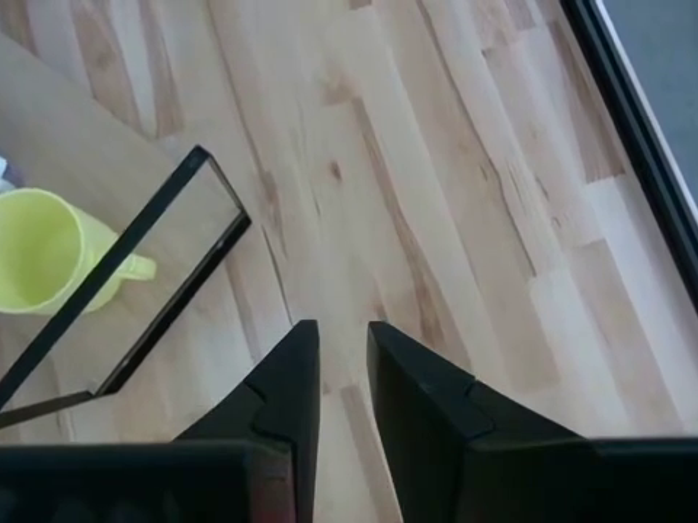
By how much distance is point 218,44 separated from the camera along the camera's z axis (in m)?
0.48

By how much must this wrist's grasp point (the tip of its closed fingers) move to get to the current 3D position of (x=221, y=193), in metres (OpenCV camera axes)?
(-0.114, -0.078, 0.302)

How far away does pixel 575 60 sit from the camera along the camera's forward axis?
494 mm

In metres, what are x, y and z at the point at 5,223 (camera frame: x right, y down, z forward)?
(-0.249, -0.028, 0.323)

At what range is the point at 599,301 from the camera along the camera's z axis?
1.493ft

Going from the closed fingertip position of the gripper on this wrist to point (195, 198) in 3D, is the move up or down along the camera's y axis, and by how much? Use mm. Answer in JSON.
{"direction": "up", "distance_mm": 74}

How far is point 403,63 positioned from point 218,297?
29.7cm

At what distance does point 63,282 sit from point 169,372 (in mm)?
121

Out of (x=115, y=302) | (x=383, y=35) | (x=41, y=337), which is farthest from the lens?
(x=383, y=35)

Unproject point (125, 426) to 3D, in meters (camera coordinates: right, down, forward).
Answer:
(-0.202, 0.150, 0.414)

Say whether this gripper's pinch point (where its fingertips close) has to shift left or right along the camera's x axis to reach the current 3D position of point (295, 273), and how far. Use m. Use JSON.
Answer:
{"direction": "left", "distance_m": 0.052}

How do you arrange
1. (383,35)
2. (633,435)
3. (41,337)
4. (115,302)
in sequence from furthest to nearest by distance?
(383,35) → (633,435) → (115,302) → (41,337)

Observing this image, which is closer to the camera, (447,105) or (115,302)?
(115,302)

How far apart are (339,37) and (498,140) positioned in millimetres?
191

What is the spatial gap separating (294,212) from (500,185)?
200mm

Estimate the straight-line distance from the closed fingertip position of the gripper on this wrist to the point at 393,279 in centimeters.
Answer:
34.1

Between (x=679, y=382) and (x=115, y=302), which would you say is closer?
(x=115, y=302)

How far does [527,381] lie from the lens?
440 millimetres

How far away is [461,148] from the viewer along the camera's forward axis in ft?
1.55

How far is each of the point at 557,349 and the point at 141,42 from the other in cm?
50.8

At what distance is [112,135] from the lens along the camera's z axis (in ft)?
1.35

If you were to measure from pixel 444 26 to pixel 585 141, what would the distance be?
182 millimetres

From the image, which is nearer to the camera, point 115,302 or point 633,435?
point 115,302

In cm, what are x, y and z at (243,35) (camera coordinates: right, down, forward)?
(-10.9, -23.4, 48.1)

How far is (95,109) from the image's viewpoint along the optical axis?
41.5cm

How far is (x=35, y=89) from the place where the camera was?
41.6 centimetres

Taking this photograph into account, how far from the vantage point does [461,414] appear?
68 mm
